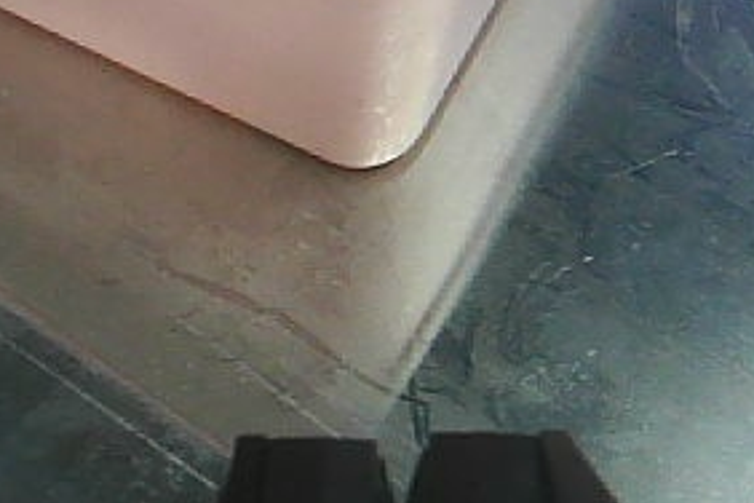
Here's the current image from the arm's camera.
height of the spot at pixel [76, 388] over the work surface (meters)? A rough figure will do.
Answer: 0.00 m
